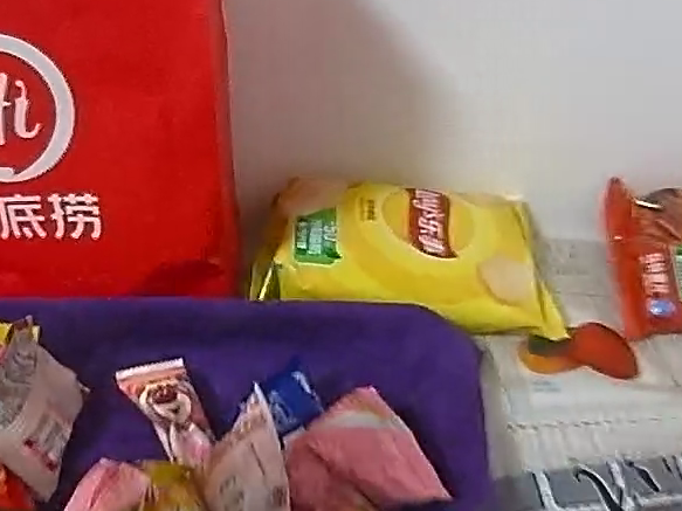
The tall red paper bag near x=6, y=40, as compared with the yellow chip bag near x=460, y=256, is found further to the left in the image.
The answer for where the tall red paper bag near x=6, y=40 is vertically in the image relative to the yellow chip bag near x=460, y=256 is up.
